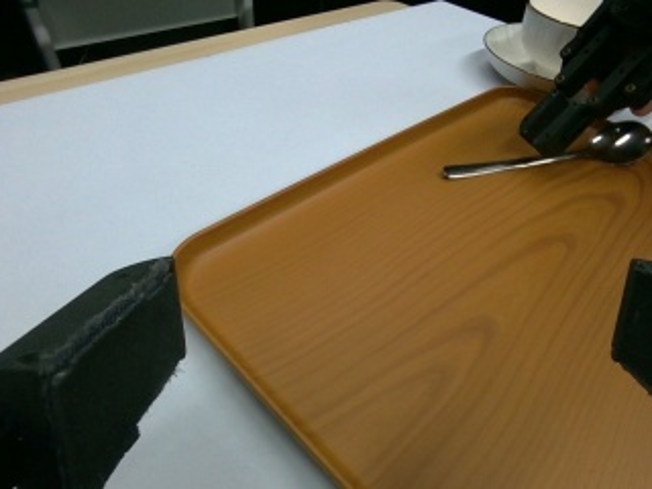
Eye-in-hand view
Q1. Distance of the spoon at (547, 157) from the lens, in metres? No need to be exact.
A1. 0.34 metres.

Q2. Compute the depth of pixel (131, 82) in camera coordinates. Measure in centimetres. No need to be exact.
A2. 41 centimetres.

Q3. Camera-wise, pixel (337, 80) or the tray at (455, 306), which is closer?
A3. The tray at (455, 306).

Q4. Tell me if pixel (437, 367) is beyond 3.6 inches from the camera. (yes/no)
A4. Yes.

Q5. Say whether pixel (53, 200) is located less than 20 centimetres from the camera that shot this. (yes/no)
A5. No.

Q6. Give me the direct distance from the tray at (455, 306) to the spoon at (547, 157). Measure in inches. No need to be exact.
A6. 7 inches.

